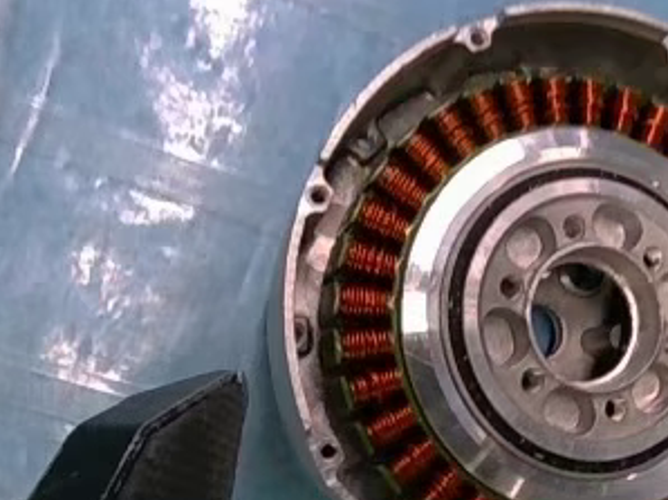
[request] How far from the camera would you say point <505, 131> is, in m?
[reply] ~0.142 metres
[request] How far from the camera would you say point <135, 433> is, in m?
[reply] ~0.079 metres
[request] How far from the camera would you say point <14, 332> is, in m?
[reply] ~0.152 metres
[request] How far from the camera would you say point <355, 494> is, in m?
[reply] ~0.133 metres
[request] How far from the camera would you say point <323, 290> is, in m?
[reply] ~0.137 metres
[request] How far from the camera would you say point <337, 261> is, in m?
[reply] ~0.137 metres
